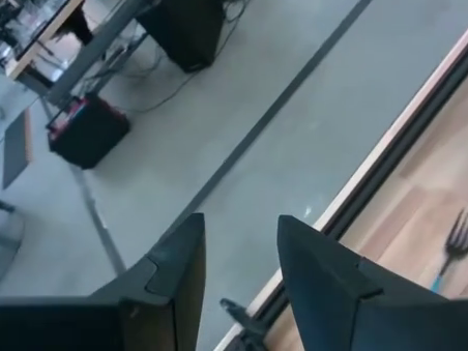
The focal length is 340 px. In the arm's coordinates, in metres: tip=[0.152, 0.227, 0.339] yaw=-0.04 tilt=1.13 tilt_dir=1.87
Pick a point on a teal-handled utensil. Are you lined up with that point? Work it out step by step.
Teal-handled utensil: pixel (461, 238)
Going straight down, the gripper lands: below the image
Error right in the image ≈ 0.080 m
Error up in the image ≈ 0.117 m
Image right, in the arm's axes = (cos(yaw), sin(yaw)) = (cos(-0.04), sin(-0.04)) = (0.999, -0.040)
Image up, in the arm's axes = (-sin(yaw), cos(yaw)) = (0.040, 0.999)
Move = error right * image right + error up * image up = 0.080 * (0.999, -0.040) + 0.117 * (0.040, 0.999) = (0.085, 0.114) m
Goal = tip + move = (0.152, 0.227) + (0.085, 0.114) = (0.237, 0.341) m
Distance to move = sqrt(0.085^2 + 0.114^2) = 0.142 m
Lined up (within 0.02 m)? 0.142 >= 0.02, so no
